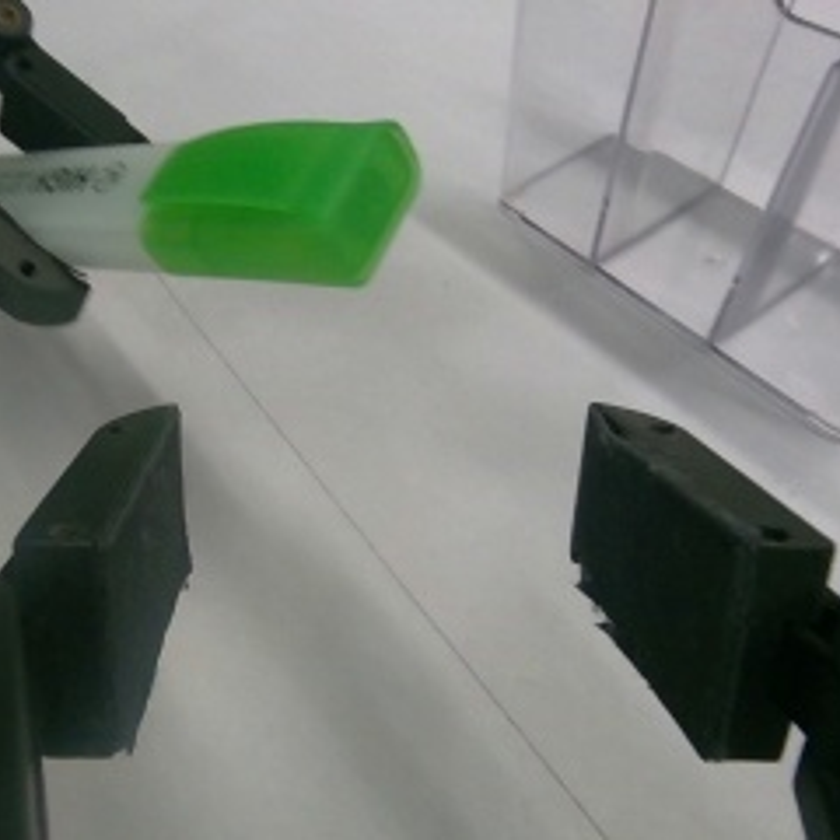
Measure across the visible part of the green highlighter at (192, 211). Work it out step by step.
Real span ≈ 2.1 cm
Opposite edges: (192, 141), (192, 274)
Apparent span = 274 - 141 = 133 px
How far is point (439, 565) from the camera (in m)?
0.18
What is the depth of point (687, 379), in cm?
19.9
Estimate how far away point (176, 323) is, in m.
0.23
